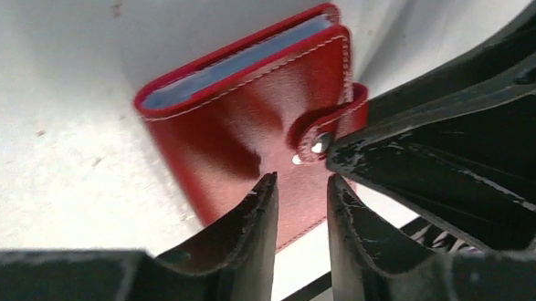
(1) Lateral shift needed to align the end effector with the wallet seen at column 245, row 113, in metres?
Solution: Left 0.020 m.
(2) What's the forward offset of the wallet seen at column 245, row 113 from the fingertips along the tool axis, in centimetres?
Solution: Around 1.3 cm.
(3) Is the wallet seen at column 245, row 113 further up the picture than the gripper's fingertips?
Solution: Yes.
